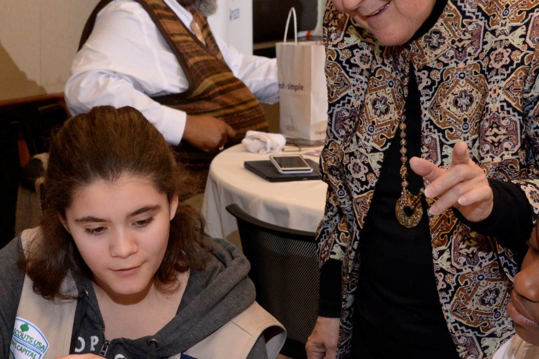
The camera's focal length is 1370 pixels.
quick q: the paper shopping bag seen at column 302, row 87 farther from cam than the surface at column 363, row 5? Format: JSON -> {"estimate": true}
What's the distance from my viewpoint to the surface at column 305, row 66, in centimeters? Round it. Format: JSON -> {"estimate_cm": 335}
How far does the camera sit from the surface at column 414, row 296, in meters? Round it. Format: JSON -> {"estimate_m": 2.13}
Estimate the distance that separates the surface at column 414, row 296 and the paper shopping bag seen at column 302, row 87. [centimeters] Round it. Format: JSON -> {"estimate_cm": 137}
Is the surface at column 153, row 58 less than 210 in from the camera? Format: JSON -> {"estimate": true}
